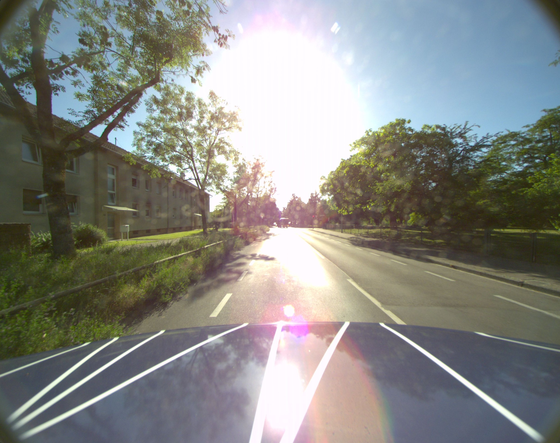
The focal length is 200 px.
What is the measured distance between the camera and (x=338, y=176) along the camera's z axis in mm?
21876

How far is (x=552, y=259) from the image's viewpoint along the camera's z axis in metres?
7.16

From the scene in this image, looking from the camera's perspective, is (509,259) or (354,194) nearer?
(509,259)

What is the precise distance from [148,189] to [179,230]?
27.2ft

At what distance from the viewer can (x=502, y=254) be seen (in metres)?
8.48

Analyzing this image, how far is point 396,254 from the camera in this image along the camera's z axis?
10.4 m

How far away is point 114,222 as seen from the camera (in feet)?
53.1

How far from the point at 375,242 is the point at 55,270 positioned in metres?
16.5

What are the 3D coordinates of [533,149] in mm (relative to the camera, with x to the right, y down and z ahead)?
(34400, -10042, 26752)

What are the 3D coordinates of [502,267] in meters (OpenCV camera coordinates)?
(7.87, 1.53, 6.98)

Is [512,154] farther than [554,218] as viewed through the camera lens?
Yes

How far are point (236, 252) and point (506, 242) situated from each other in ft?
45.9

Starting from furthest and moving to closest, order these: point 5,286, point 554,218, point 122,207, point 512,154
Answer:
point 512,154
point 122,207
point 554,218
point 5,286

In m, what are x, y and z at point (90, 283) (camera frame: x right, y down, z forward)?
(-3.72, 1.17, 3.84)

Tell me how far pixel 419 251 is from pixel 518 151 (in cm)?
3420

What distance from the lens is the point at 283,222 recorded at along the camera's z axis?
6059 centimetres

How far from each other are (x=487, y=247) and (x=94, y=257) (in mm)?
14196

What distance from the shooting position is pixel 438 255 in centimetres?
955

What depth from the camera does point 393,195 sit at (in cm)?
1361

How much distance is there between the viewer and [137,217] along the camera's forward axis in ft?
63.1

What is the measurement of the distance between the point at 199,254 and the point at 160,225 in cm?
1885

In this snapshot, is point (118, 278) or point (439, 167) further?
point (439, 167)

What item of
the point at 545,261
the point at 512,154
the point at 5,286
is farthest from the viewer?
the point at 512,154
